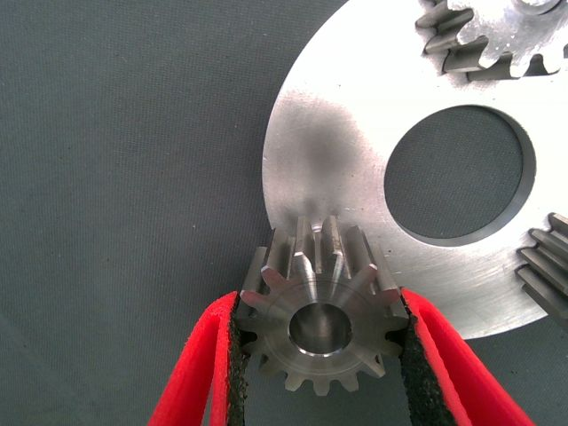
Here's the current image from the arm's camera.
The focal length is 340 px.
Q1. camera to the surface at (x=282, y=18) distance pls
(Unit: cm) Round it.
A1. 11

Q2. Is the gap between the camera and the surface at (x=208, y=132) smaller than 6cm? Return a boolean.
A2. false

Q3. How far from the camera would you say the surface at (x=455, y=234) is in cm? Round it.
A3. 13

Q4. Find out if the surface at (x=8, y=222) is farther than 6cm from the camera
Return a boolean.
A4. true

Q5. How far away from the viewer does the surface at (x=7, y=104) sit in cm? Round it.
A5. 13

